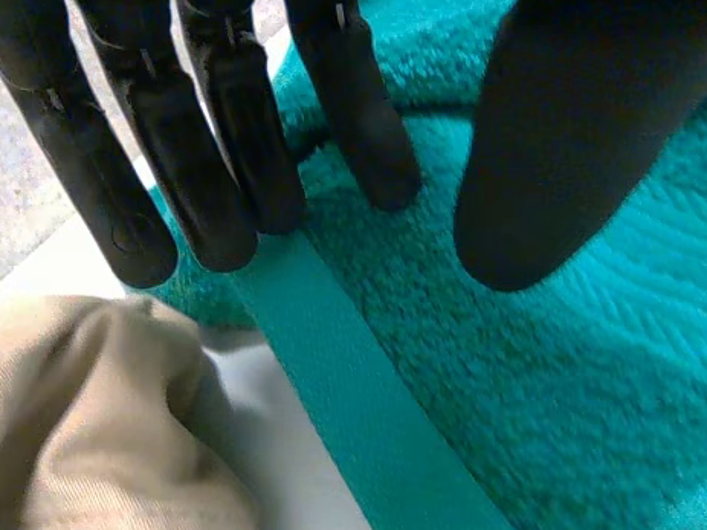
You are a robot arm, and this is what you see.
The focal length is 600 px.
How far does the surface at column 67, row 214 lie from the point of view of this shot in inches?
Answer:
about 22.0 inches
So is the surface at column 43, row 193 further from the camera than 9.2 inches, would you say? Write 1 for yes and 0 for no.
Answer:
1
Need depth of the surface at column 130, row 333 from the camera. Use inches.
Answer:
about 5.4 inches
